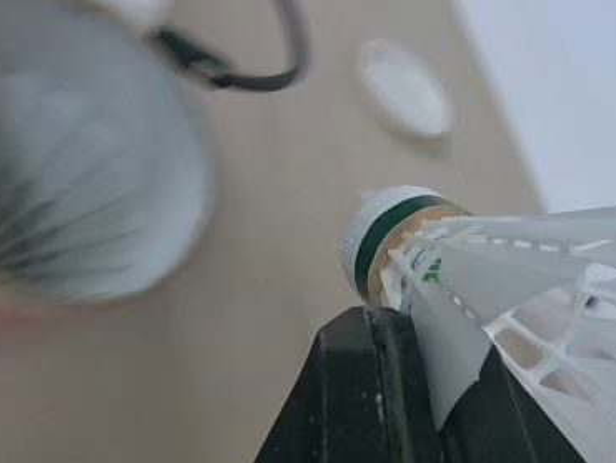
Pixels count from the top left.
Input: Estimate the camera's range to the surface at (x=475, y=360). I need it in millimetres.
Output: 71 millimeters from the camera.
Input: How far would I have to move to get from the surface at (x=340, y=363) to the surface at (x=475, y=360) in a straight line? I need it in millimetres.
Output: 15 millimeters or so.
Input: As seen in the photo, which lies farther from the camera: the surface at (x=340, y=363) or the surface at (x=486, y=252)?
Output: That would be the surface at (x=486, y=252).
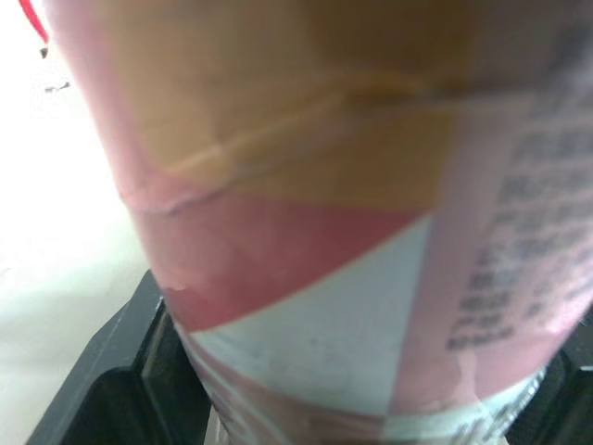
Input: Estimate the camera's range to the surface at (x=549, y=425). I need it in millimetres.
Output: 60 millimeters from the camera.
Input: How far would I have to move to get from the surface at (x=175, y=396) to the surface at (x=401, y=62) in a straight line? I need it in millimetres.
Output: 60 millimeters or so.
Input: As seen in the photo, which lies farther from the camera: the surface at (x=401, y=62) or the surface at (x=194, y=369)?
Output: That would be the surface at (x=194, y=369).
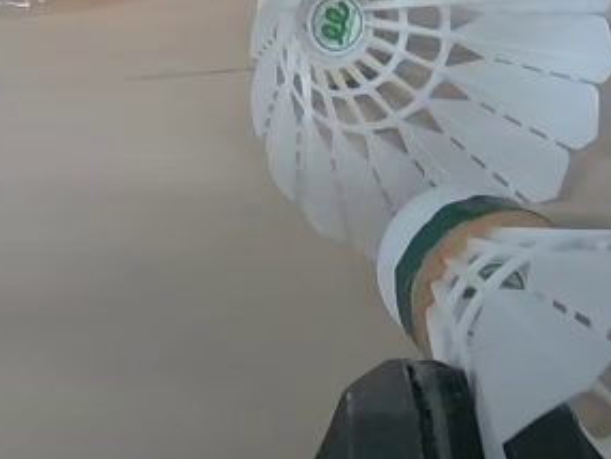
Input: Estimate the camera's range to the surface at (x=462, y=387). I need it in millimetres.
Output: 76 millimeters from the camera.
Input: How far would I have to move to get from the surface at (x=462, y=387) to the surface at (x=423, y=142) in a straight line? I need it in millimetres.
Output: 94 millimeters or so.
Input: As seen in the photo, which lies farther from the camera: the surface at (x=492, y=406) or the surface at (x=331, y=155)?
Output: That would be the surface at (x=331, y=155).
